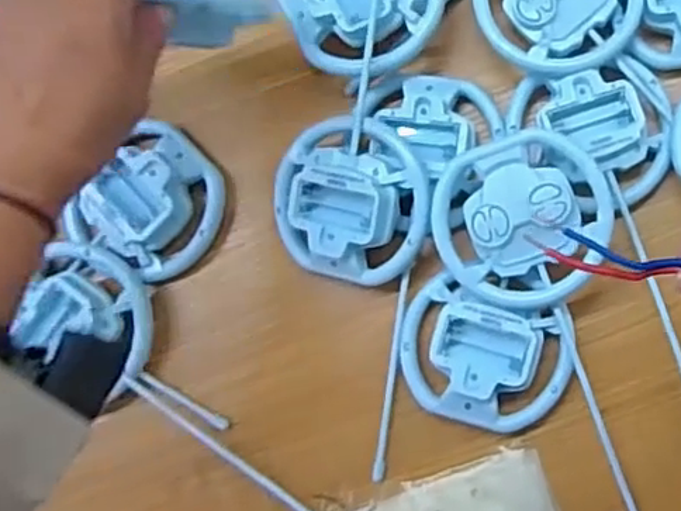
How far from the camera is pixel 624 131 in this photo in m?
0.46

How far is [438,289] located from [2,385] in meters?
0.24

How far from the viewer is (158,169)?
54.5 centimetres

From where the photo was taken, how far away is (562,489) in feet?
1.54

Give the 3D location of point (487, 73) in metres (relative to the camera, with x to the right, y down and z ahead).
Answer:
(0.100, -0.123, 0.531)

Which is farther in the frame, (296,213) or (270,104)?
(270,104)

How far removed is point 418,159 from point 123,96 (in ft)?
0.56

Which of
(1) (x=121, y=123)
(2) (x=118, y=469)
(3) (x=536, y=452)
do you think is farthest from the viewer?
(2) (x=118, y=469)

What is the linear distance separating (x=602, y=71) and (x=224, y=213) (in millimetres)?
263

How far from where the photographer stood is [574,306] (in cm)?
47.5

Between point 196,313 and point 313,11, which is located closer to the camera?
point 313,11

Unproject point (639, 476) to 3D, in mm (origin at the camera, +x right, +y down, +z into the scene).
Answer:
(175, 131, 452)

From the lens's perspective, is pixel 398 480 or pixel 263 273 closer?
pixel 398 480

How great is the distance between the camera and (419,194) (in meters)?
0.48

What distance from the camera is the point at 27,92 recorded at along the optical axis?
0.39m

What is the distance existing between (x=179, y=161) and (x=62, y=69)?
0.17 metres

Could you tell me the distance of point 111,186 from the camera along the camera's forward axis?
1.823ft

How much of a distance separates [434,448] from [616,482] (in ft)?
0.37

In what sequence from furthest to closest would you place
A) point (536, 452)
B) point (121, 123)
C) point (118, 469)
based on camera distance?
1. point (118, 469)
2. point (536, 452)
3. point (121, 123)

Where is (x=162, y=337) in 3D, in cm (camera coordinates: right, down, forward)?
(-10.7, 5.1, 55.8)

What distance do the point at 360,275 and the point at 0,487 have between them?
216 mm

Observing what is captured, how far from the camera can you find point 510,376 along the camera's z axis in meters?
0.47

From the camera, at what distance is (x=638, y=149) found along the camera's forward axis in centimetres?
45.8
